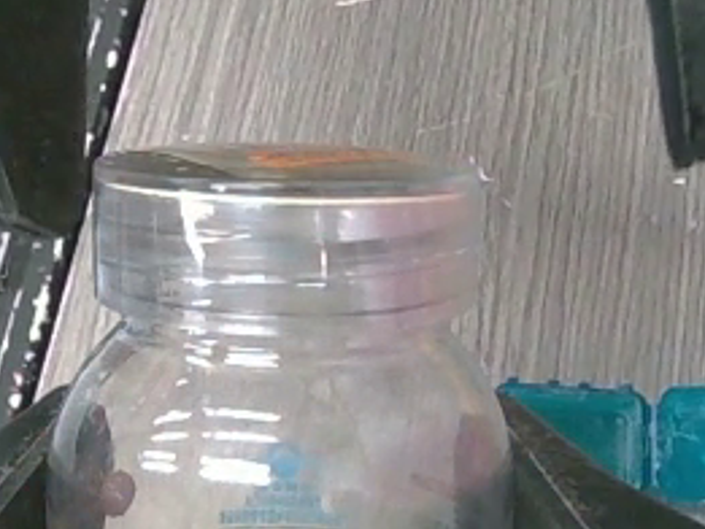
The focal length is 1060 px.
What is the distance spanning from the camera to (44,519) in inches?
4.46

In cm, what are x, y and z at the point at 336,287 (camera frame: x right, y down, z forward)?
(-0.2, 0.2, 9.4)

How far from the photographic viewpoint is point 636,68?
12.68 inches

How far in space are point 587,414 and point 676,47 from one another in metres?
0.19

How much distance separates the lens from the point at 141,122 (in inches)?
12.99

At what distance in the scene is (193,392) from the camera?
9.7 cm

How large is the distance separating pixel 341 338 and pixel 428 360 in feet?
0.03

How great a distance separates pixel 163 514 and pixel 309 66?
250mm

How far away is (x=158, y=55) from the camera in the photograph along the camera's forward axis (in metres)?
0.34

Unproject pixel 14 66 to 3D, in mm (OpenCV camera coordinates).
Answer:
(-39, -23, 120)

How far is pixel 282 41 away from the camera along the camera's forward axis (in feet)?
1.10

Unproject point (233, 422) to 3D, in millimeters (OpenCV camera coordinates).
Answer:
(-11, 14, 95)

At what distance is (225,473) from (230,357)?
0.01 metres

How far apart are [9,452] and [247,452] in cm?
3.5

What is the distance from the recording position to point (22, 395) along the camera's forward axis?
30.5cm

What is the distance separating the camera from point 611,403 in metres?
0.27

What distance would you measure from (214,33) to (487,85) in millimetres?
88

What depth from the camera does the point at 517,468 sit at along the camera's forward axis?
114mm
